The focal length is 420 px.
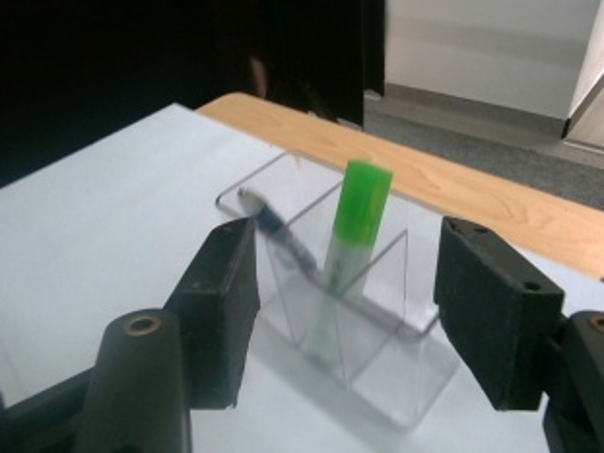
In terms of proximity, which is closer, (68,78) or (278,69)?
(68,78)

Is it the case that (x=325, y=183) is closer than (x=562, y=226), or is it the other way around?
(x=325, y=183)

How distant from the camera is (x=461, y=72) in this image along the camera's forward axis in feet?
5.275

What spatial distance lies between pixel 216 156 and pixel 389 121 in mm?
1440

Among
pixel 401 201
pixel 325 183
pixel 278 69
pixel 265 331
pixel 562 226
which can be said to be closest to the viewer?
pixel 401 201

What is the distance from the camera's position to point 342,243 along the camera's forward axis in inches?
8.66

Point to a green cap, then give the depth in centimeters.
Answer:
(360, 201), 21.0 centimeters

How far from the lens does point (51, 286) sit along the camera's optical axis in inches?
13.54

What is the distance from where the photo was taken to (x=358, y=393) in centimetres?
23.9

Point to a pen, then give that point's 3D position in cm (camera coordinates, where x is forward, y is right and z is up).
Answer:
(274, 228), at (20.6, -1.3, -0.1)

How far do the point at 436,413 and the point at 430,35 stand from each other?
5.477ft

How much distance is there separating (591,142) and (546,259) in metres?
1.450

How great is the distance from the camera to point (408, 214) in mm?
216

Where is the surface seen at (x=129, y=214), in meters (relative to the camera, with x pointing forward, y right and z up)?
(0.401, -0.163, 0.011)

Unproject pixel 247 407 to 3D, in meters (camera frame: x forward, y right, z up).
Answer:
(0.244, -0.031, -0.104)

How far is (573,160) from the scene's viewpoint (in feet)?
4.612

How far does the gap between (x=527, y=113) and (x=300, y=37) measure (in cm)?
86.6

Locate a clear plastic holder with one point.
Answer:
[356,352]

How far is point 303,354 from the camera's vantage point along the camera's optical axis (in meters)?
0.264

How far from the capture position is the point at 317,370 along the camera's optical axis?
255 millimetres
